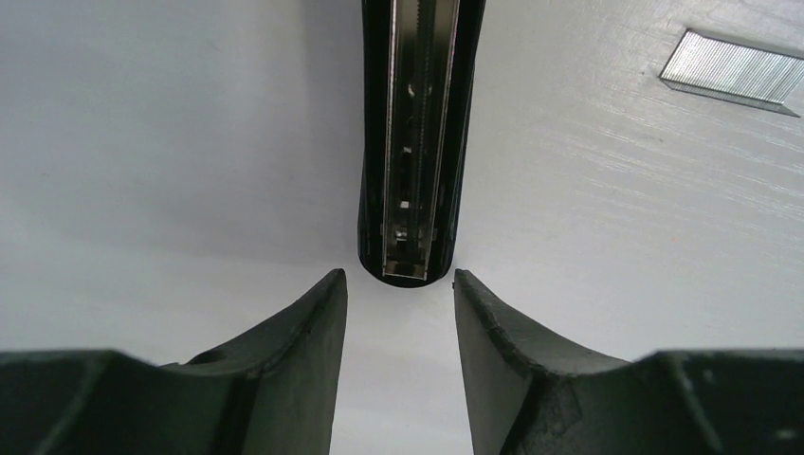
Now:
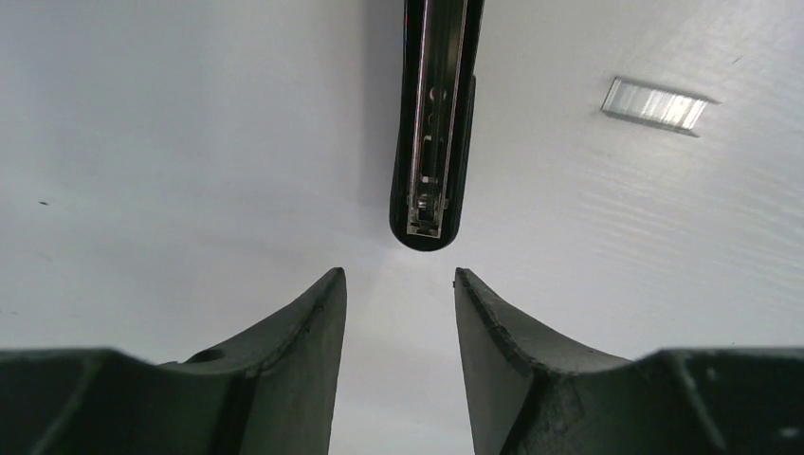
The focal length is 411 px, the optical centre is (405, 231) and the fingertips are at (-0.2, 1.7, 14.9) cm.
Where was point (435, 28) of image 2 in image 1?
out of view
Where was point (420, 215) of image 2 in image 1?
[399, 248]
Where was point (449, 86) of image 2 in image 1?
[438, 72]
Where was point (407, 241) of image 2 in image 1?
[385, 279]
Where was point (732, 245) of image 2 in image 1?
[801, 247]
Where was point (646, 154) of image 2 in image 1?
[713, 138]
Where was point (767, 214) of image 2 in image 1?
out of view
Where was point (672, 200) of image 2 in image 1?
[736, 196]
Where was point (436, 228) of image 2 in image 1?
[422, 264]
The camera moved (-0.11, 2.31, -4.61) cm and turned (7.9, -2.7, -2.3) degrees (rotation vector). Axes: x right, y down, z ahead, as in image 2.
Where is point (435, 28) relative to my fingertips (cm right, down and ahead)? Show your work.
Match in image 1: out of view, so can't triangulate
Estimated depth ~ 12.1 cm
Right of the camera = (x - centre x) * depth / focal length = (435 - 405) * 12.1 / 411 = 0.9 cm
Down from the camera = (y - centre y) * depth / focal length = (28 - 231) * 12.1 / 411 = -6.0 cm
Offset = (right, down, depth) - fingertips = (0.9, -6.0, 12.1) - (-0.2, 1.7, 14.9) = (1.1, -7.7, -2.8) cm
If I closed now, would that point be between the fingertips? no
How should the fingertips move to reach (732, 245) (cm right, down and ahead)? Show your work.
Match in image 1: (801, 247)
Lens distortion: small
With the camera's turn undone = (801, 247) rotated by (-7.9, 2.7, 2.3) degrees = (846, 324)
Disparity in x = 846 - 732 = 114 px
Pixels from centre = 846 - 405 = 441 px
Depth = (focal length * move right - pixels from centre * move ahead) / disparity = (411 * (-0.11) - 441 * (-4.61)) / 114 = (-45.21 - (-2033.01)) / 114 = 1987.8 / 114 = 17.4 cm
Right of the camera ~ 14.1 cm
Down from the camera ~ 0.6 cm
Offset = (right, down, depth) - fingertips = (14.1, 0.6, 17.4) - (-0.2, 1.7, 14.9) = (14.3, -1.1, 2.5) cm
If I closed now, would that point be between the fingertips? no
